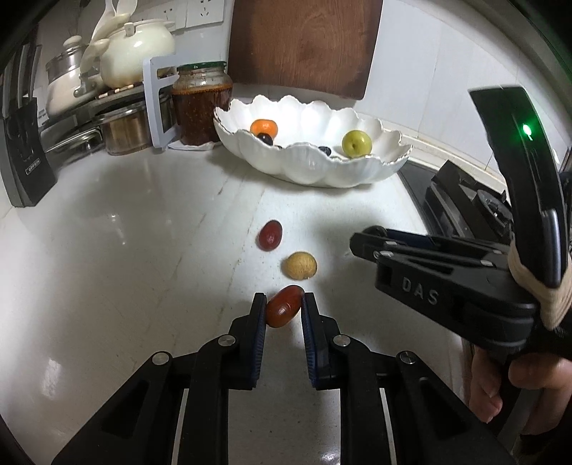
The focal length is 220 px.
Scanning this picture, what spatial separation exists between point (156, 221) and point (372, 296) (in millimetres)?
218

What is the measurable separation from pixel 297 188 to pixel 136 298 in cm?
20.9

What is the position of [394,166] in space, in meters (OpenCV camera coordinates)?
(0.125, -0.086, 0.214)

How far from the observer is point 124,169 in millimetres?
278

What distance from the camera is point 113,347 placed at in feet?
0.36

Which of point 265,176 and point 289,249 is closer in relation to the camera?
point 289,249

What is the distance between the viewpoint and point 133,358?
0.360 feet

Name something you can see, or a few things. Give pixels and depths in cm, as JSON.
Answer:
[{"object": "dark red fruit", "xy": [271, 235], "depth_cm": 18.3}, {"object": "red oblong fruit", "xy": [282, 312], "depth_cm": 11.4}, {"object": "tan longan", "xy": [300, 265], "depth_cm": 15.9}]

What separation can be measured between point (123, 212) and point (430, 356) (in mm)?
338

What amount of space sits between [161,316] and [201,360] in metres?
0.09

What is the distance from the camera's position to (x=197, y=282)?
0.16m

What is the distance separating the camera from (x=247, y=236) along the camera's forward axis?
19.8 cm

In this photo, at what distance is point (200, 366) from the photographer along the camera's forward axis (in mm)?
63

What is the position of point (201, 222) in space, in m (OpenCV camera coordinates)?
(-0.081, -0.020, 0.206)

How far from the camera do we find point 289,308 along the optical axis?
4.58 inches

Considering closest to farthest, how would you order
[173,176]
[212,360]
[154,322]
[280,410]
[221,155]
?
[212,360] → [280,410] → [154,322] → [173,176] → [221,155]

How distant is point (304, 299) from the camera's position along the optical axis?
0.12m

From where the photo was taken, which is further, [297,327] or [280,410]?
[297,327]
